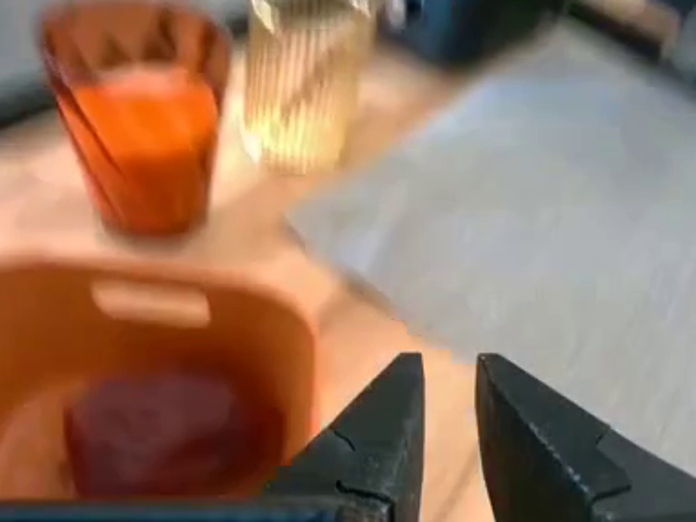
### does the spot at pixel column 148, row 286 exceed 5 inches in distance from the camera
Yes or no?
Yes

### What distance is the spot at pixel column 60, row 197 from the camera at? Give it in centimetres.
Approximately 36.2 centimetres

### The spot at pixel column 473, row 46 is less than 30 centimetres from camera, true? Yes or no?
No

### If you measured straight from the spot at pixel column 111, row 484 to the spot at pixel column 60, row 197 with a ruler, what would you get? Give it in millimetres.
Approximately 192 millimetres

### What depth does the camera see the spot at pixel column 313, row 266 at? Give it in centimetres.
Approximately 36.2 centimetres

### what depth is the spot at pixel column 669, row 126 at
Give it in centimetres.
Approximately 55.5 centimetres

